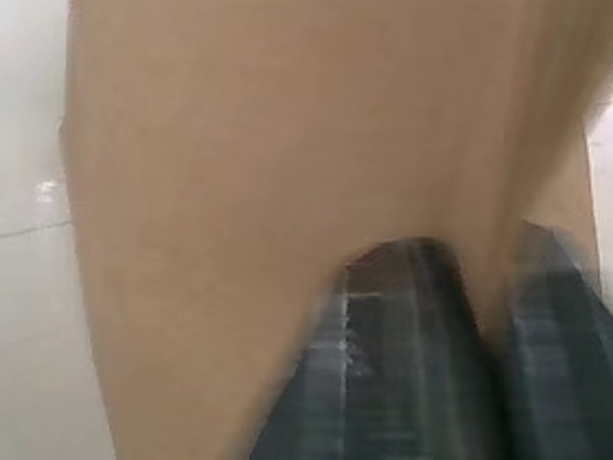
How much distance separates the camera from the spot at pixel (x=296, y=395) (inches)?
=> 2.6 inches
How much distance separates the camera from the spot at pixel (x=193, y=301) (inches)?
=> 5.4 inches
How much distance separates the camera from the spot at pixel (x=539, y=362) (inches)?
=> 2.6 inches
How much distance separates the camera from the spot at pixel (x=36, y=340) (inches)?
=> 7.8 inches
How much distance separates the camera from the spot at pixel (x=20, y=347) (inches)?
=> 7.7 inches
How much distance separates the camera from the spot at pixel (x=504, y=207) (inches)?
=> 3.1 inches
